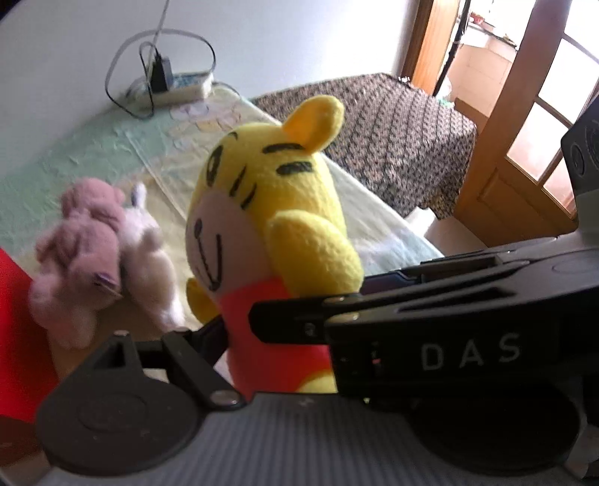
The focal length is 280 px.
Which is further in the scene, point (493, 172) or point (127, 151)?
point (493, 172)

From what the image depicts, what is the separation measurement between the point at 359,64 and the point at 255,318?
1.070m

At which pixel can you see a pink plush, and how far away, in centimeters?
(78,254), 15.1 centimeters

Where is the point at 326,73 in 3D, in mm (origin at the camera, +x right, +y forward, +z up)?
(62, 811, 598)

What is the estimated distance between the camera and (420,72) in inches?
40.49

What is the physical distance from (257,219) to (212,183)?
0.104 feet

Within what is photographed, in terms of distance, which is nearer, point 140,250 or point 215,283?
point 215,283

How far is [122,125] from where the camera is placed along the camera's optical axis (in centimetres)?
41.5

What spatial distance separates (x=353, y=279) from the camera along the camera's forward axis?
97 millimetres

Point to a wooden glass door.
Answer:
[532,123]

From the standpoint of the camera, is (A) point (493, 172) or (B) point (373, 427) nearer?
(B) point (373, 427)

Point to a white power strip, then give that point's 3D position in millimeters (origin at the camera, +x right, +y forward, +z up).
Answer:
[180, 83], at (-258, 442, 331)

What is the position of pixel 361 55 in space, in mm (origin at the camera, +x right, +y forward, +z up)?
(196, 835, 717)

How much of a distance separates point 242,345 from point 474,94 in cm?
270.2

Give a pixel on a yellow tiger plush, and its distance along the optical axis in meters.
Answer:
[269, 209], 0.106 meters

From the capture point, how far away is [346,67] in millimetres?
836

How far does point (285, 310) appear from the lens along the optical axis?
0.091m

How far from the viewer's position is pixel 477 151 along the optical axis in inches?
41.59

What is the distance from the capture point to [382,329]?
0.057 meters

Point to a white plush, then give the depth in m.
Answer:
(149, 257), 0.190 m

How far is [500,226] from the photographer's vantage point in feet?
3.722

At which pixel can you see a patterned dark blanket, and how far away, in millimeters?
(396, 131), 674 millimeters

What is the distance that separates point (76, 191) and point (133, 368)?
0.708ft
